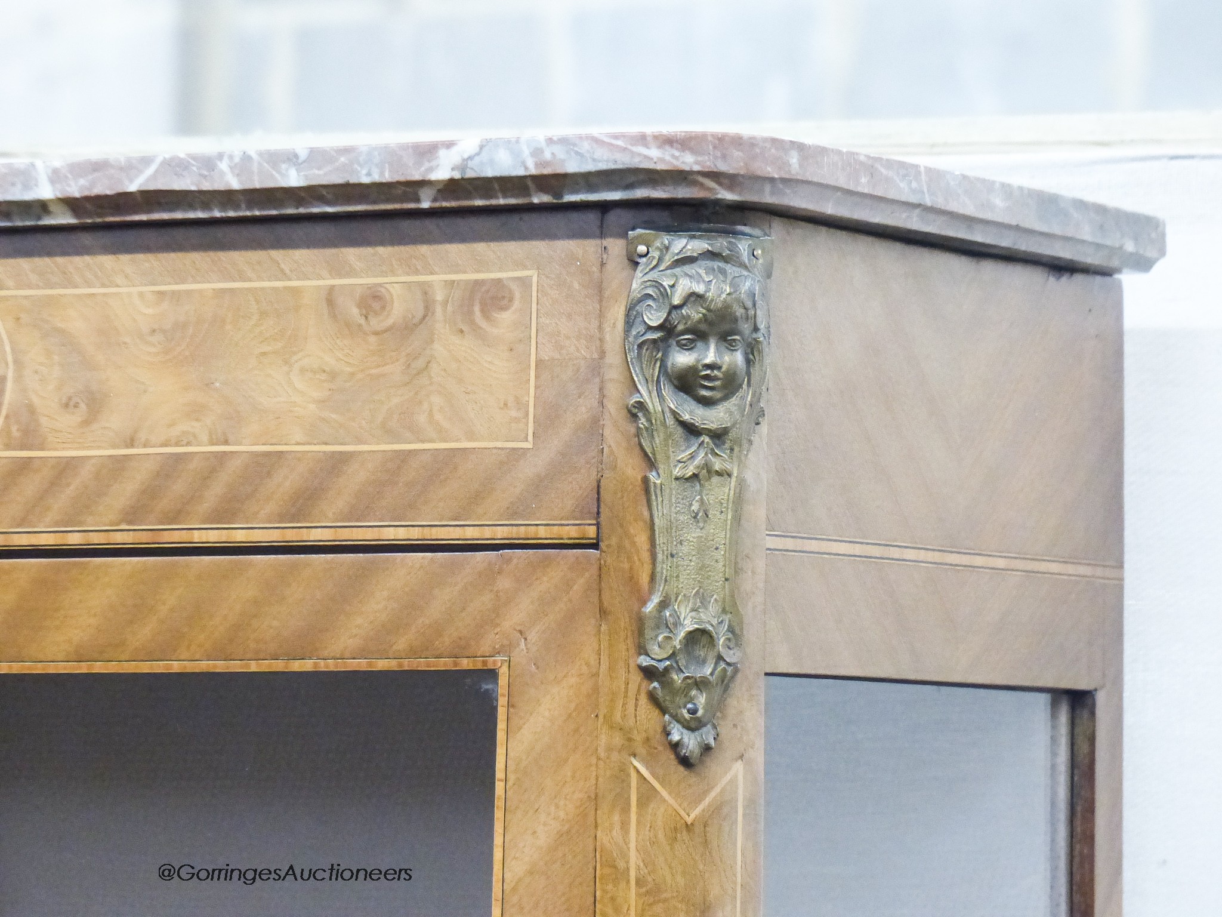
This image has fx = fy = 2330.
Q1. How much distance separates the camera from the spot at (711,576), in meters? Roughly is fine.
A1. around 0.75 meters

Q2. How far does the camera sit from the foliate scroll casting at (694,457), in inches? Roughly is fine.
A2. around 29 inches

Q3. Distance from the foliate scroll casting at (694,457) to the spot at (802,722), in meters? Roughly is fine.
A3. around 0.11 meters

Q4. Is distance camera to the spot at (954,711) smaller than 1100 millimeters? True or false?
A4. true

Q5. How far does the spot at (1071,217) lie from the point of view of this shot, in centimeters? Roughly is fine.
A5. around 83 centimeters

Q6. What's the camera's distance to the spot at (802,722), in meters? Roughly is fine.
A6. around 0.80 meters

